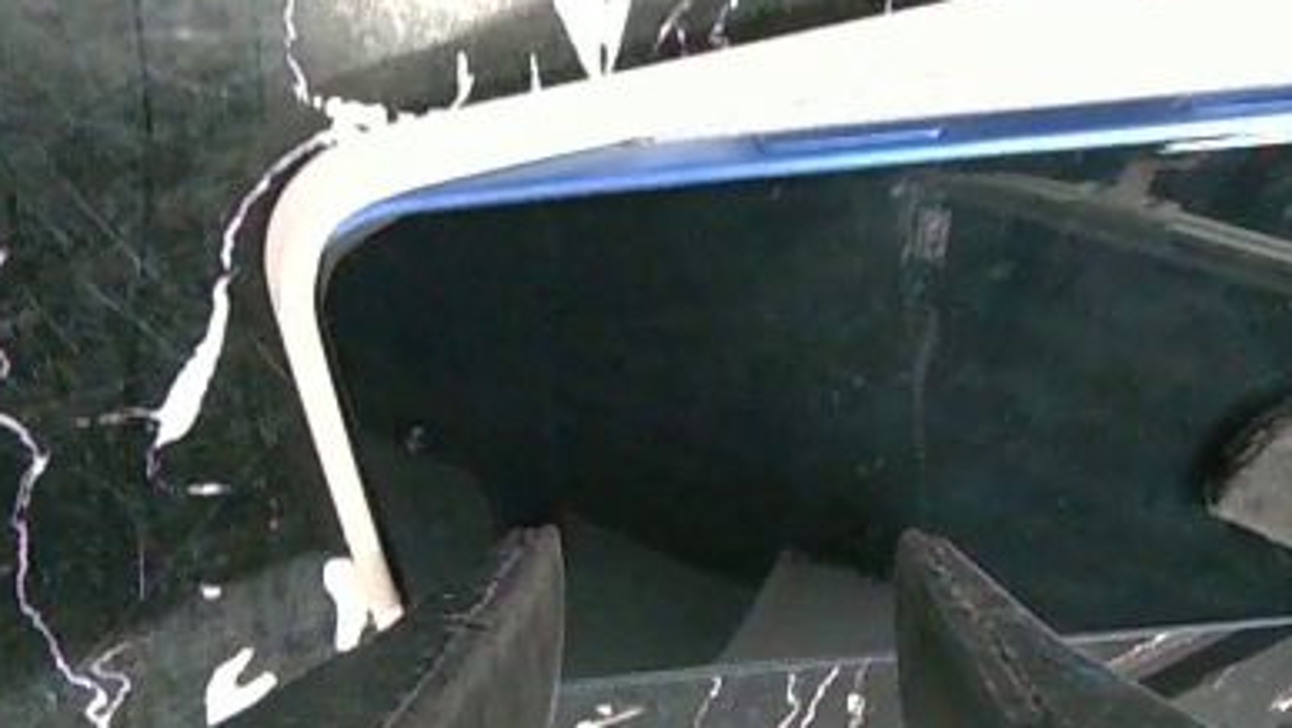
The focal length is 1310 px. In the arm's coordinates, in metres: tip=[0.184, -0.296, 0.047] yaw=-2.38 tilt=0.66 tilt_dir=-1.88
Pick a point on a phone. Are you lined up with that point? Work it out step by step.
Phone: at (739, 358)
Where the gripper would land if lowered straight down: (723, 561)
Gap right in the image ≈ 0.000 m
Gap up in the image ≈ 0.028 m
Image right, in the arm's axes = (cos(yaw), sin(yaw)) = (cos(-2.38), sin(-2.38)) = (-0.724, -0.690)
Image up, in the arm's axes = (-sin(yaw), cos(yaw)) = (0.690, -0.724)
Move = gap right * image right + gap up * image up = 0.000 * (-0.724, -0.690) + 0.028 * (0.690, -0.724) = (0.019, -0.020) m
New position = tip + move = (0.184, -0.296) + (0.019, -0.020) = (0.203, -0.316) m
Length of the move = sqrt(0.019^2 + (-0.020)^2) = 0.028 m
Lined up (within 0.02 m)? 0.028 >= 0.02, so no
